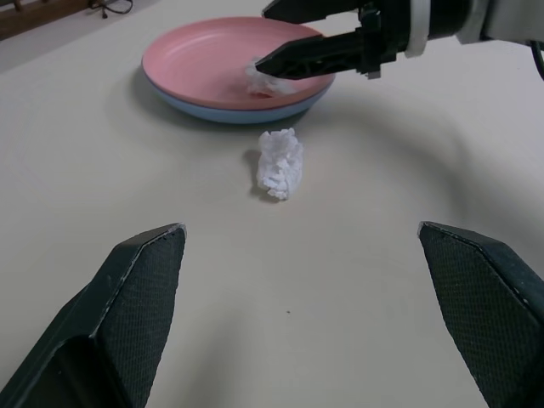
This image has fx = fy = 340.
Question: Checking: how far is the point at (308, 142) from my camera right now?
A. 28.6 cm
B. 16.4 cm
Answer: A

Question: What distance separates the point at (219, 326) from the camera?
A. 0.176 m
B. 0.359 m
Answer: A

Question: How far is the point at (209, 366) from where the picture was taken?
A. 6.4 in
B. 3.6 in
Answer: A

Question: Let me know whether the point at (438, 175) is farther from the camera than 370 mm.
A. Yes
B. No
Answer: B

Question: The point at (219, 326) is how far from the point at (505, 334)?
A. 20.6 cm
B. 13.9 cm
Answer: B

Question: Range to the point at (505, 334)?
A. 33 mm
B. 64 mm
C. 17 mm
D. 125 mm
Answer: B

